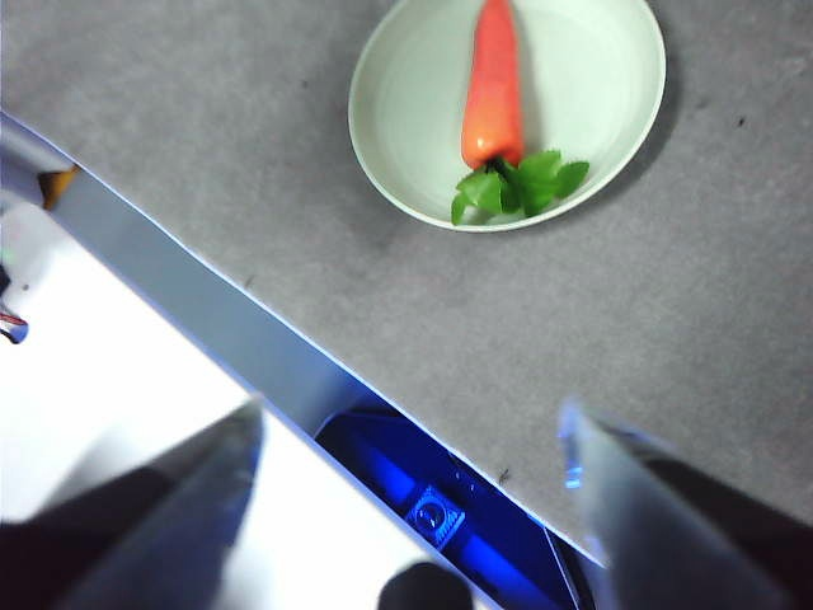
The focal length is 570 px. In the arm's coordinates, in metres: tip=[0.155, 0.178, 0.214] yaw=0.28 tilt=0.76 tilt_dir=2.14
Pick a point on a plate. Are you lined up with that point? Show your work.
Plate: pixel (591, 54)
Where the gripper would land if lowered vertically: (506, 473)
Offset right in the picture ~ 0.067 m
Offset up in the picture ~ 0.259 m
Picture right, in the arm's axes = (cos(yaw), sin(yaw)) = (cos(0.28), sin(0.28)) = (0.961, 0.276)
Picture up, in the arm's axes = (-sin(yaw), cos(yaw)) = (-0.276, 0.961)
Move = offset right * picture right + offset up * picture up = 0.067 * (0.961, 0.276) + 0.259 * (-0.276, 0.961) = (-0.007, 0.267) m
New position = tip + move = (0.155, 0.178) + (-0.007, 0.267) = (0.148, 0.445) m
Distance to move = sqrt((-0.007)**2 + 0.267**2) = 0.267 m
Lined up (within 0.02 m)? 0.267 >= 0.02, so no
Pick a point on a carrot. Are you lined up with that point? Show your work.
Carrot: pixel (492, 120)
Where the gripper would land if lowered vertically: (506, 473)
Offset right in the picture ~ 0.004 m
Offset up in the picture ~ 0.199 m
Picture right, in the arm's axes = (cos(yaw), sin(yaw)) = (cos(0.28), sin(0.28)) = (0.961, 0.276)
Picture up, in the arm's axes = (-sin(yaw), cos(yaw)) = (-0.276, 0.961)
Move = offset right * picture right + offset up * picture up = 0.004 * (0.961, 0.276) + 0.199 * (-0.276, 0.961) = (-0.051, 0.192) m
New position = tip + move = (0.155, 0.178) + (-0.051, 0.192) = (0.104, 0.370) m
Distance to move = sqrt((-0.051)**2 + 0.192**2) = 0.199 m
Lined up (within 0.02 m)? 0.199 >= 0.02, so no
